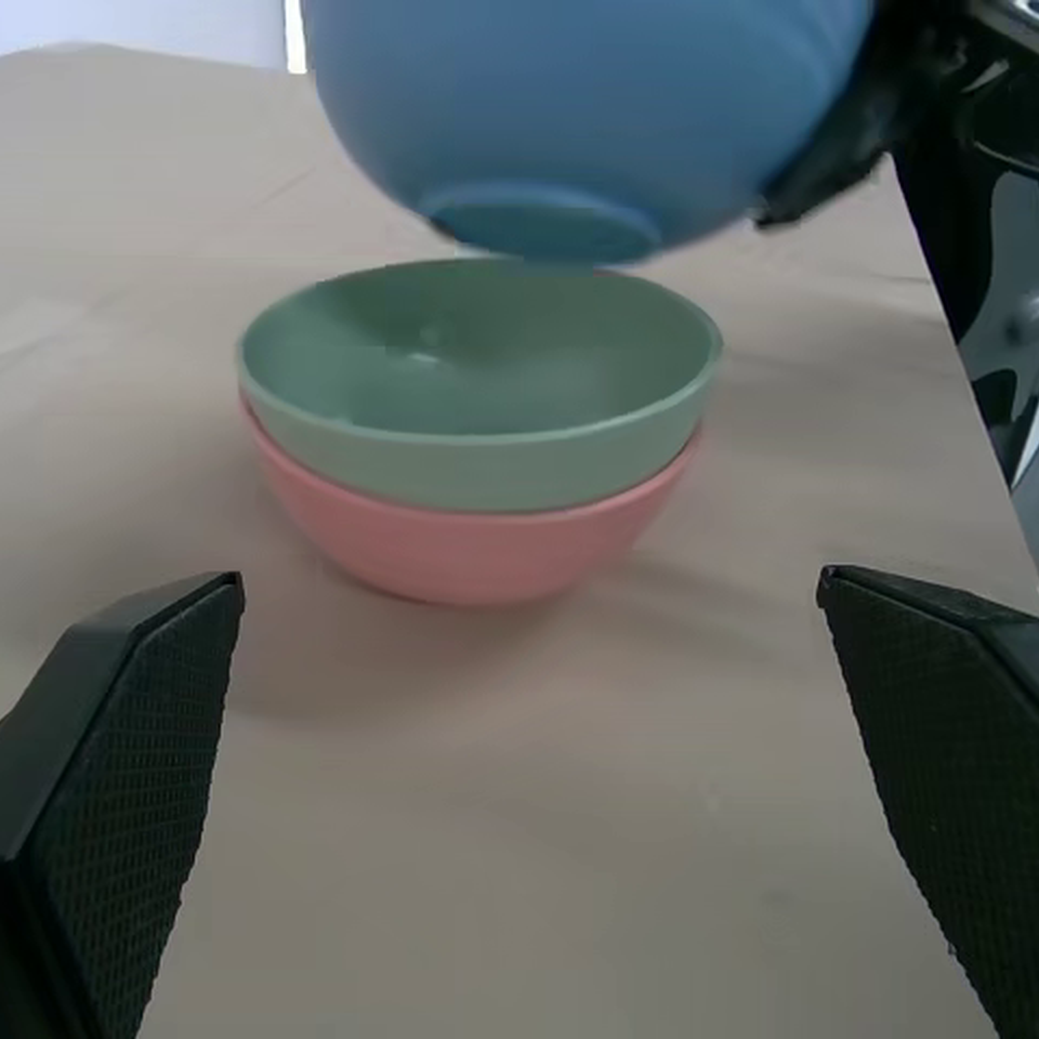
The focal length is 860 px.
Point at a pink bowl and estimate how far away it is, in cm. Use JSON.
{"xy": [418, 553], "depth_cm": 21.3}
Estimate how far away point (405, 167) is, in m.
0.191
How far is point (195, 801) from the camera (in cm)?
8.5
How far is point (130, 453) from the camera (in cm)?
30.7
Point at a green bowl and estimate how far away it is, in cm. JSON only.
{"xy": [446, 384], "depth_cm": 29.5}
